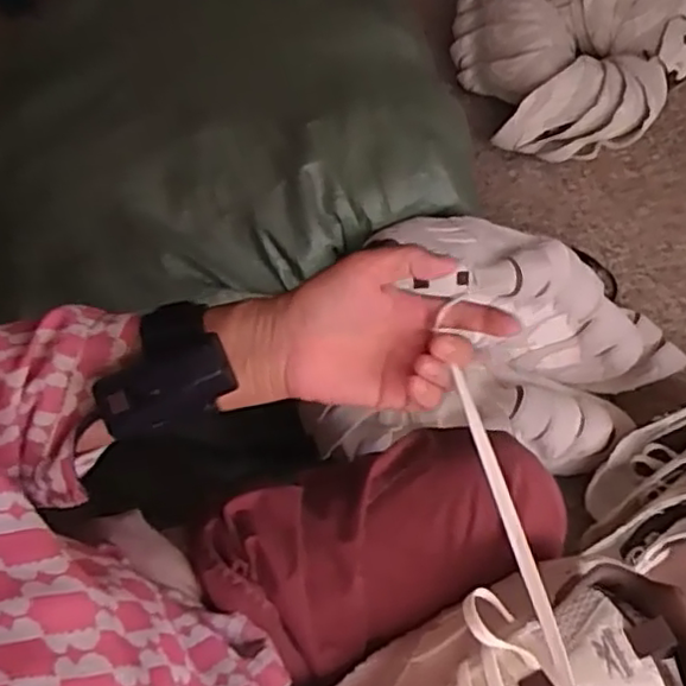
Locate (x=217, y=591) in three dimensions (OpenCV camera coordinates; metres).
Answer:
(-0.073, 0.146, 0.441)

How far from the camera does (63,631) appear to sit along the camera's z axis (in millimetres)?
287

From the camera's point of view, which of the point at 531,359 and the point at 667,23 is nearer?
the point at 531,359

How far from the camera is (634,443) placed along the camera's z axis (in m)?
0.819

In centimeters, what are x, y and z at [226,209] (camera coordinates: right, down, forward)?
(-12.9, -15.1, 82.7)

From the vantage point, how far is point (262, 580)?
0.442 meters

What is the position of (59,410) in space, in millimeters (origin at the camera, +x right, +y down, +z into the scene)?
(-151, 36, 406)

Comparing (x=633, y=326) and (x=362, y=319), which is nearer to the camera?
(x=362, y=319)

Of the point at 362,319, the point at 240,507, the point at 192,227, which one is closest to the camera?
the point at 362,319

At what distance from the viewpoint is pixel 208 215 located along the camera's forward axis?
0.833 meters

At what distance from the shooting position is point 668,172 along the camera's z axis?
43.70 inches

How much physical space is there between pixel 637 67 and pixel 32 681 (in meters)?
1.128

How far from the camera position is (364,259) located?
416 millimetres

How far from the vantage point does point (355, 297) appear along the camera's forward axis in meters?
0.409

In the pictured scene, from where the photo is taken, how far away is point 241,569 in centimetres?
44.5

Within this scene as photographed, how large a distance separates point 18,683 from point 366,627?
0.785 feet

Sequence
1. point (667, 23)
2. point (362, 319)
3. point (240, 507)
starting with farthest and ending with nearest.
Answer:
point (667, 23), point (240, 507), point (362, 319)

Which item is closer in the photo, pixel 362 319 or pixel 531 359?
pixel 362 319

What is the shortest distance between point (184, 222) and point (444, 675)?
59.6 centimetres

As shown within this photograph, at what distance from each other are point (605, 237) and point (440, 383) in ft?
2.461

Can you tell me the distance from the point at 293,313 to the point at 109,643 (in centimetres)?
19.1

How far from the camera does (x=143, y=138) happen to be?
842 mm

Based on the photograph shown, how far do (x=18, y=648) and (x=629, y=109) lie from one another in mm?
1061
